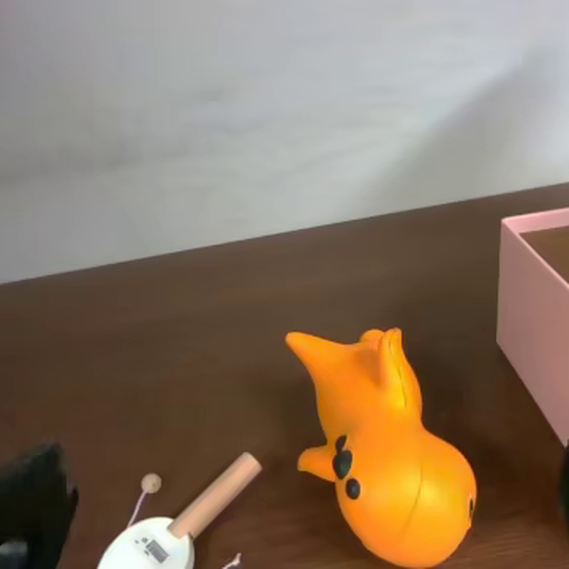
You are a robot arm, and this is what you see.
### Which way should the orange toy slide to reach the nearer side edge of the photo, right or left?
Right.

### Suppose you trimmed away the right half of the picture. Would most of the orange toy remain?
No.

